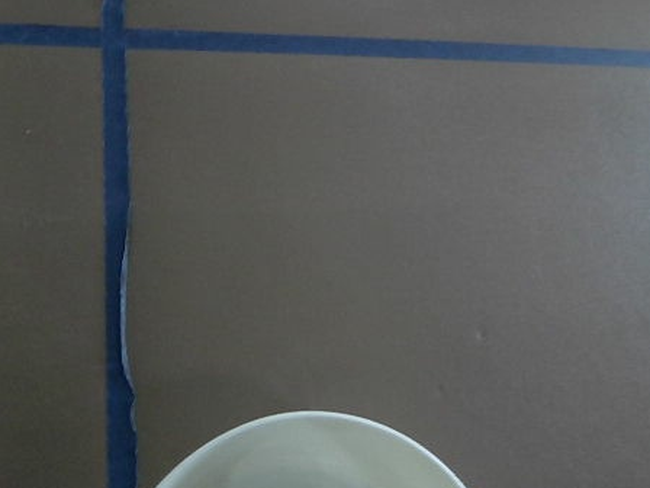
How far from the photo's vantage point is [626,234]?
29.7 centimetres

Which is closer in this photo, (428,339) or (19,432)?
(19,432)

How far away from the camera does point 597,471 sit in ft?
0.865

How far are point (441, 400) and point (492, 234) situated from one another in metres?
0.073

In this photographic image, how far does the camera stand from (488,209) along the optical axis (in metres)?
0.287

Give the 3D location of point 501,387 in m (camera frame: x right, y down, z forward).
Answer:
(0.069, 0.056, 0.265)

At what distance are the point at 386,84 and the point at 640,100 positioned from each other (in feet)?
0.417

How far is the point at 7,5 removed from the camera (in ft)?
0.880

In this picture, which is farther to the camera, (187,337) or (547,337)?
(547,337)

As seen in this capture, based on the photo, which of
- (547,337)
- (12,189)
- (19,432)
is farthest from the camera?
(547,337)

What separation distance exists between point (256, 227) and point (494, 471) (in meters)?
0.128

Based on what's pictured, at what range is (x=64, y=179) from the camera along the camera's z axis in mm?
253

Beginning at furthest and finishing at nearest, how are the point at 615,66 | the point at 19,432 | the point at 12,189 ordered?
the point at 615,66
the point at 12,189
the point at 19,432

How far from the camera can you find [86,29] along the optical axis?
27.4 cm

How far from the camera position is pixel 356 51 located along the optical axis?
0.297m

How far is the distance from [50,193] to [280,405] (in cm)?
11.6

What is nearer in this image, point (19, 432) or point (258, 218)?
point (19, 432)

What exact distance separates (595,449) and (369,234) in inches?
4.79

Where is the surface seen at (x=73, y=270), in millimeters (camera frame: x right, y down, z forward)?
(-92, 10, 246)

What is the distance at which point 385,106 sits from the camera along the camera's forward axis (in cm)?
29.1

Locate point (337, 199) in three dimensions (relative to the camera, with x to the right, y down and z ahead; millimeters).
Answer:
(5, -18, 273)

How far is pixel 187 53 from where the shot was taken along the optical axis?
11.03 inches

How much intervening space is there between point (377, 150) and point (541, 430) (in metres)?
0.129
